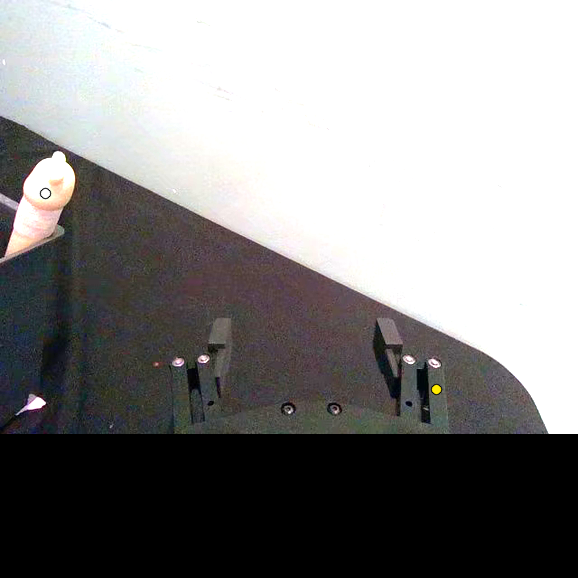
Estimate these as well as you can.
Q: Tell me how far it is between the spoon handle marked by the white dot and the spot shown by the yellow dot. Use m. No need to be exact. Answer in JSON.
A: {"result_m": 0.17}
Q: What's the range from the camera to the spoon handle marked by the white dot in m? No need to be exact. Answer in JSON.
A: {"result_m": 0.14}
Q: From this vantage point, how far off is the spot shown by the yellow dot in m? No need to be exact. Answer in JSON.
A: {"result_m": 0.12}
